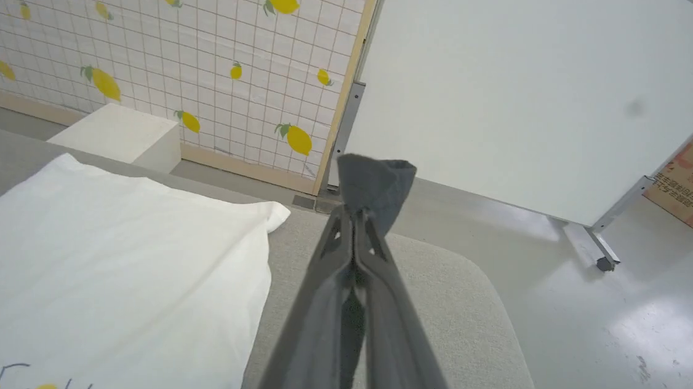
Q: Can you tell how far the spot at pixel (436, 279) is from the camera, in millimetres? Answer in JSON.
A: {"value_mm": 458}
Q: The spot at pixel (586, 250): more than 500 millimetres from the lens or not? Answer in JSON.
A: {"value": true}
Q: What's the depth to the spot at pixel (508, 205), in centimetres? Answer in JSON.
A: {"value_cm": 134.0}
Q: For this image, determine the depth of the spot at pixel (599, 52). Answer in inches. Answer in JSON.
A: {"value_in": 32.5}
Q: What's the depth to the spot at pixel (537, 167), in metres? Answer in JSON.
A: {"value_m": 1.081}
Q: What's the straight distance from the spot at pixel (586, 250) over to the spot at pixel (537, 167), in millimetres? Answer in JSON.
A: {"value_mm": 465}
